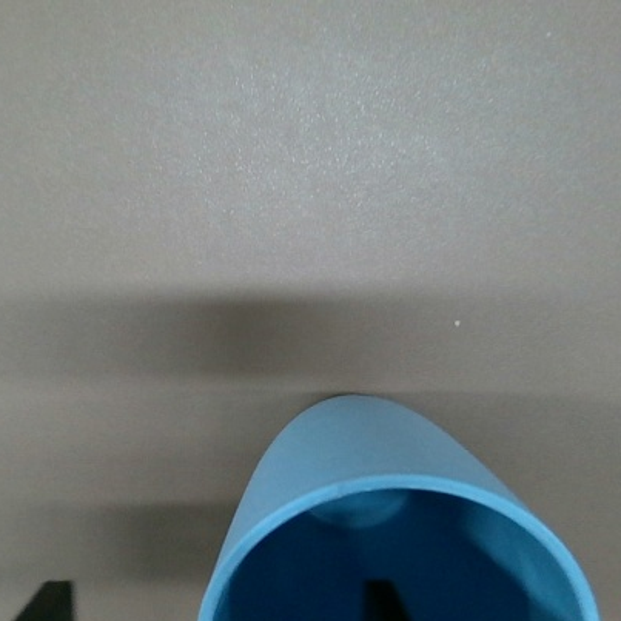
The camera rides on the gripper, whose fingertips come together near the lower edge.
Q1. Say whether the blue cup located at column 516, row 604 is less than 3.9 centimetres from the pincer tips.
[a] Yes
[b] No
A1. b

